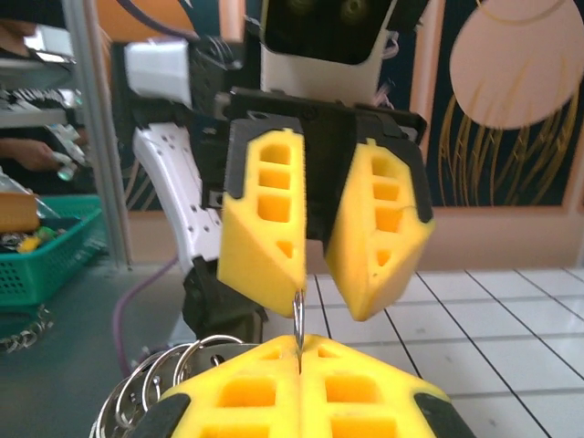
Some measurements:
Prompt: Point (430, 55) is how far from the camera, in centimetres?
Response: 65.4 centimetres

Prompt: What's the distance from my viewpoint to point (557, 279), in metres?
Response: 0.678 metres

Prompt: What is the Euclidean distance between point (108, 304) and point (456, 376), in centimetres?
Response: 54.2 centimetres

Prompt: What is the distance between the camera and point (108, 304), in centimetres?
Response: 60.4 centimetres

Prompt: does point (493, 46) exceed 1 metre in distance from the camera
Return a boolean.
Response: false

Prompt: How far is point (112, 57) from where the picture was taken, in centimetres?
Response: 41.5 centimetres

